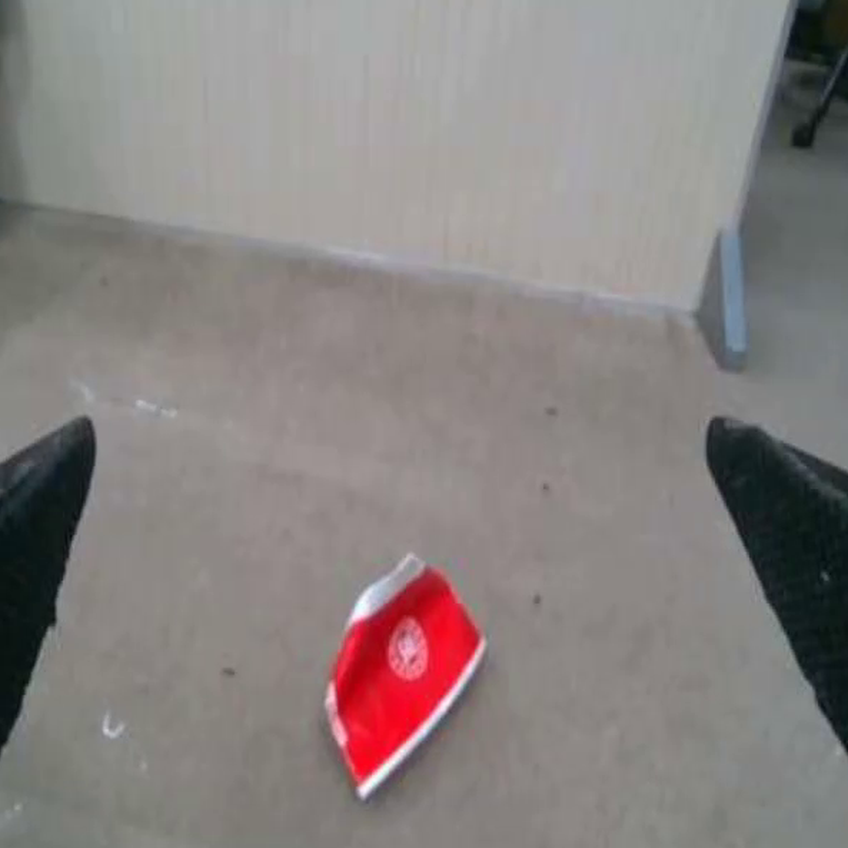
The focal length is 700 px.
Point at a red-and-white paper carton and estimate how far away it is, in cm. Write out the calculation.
Pixel: (411, 651)
Edges: (331, 732), (456, 598)
Apparent span = √((456 - 331)² + (732 - 598)²) = 183 px
Physical span ≈ 14.4 cm
Depth = focal length × physical span / apparent span = 700 × 14.4 / 183 = 55.1 cm
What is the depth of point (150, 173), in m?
1.219
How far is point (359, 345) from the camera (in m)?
0.969
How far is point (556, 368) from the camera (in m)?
0.944
